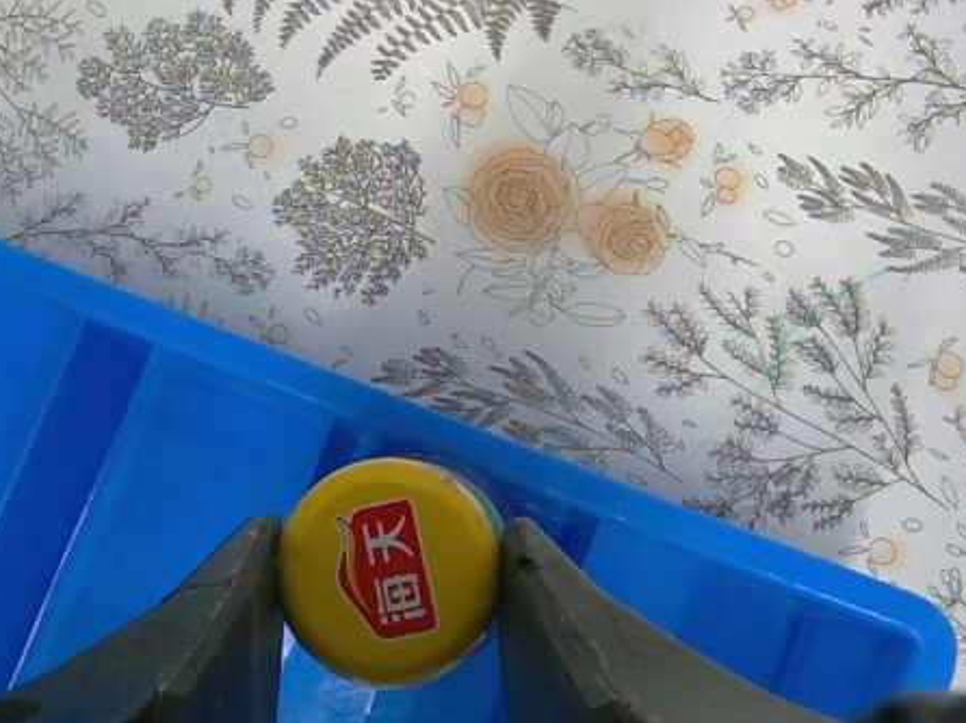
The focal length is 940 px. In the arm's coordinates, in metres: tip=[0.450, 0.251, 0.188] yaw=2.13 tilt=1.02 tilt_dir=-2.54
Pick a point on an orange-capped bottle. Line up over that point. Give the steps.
Orange-capped bottle: pixel (390, 566)
Spot straight below the gripper: (391, 539)
Error right in the image: about 0.001 m
Error up in the image: about -0.004 m
Image right, in the arm's axes = (cos(yaw), sin(yaw)) = (cos(2.13), sin(2.13)) = (-0.531, 0.848)
Image up, in the arm's axes = (-sin(yaw), cos(yaw)) = (-0.848, -0.531)
Move = error right * image right + error up * image up = 0.001 * (-0.531, 0.848) + (-0.004) * (-0.848, -0.531) = (0.003, 0.003) m
Target = tip + move = (0.450, 0.251) + (0.003, 0.003) = (0.453, 0.254) m
Length of the move = sqrt(0.003^2 + 0.003^2) = 0.004 m
Lined up already (within 0.02 m)? 0.004 < 0.02, so yes
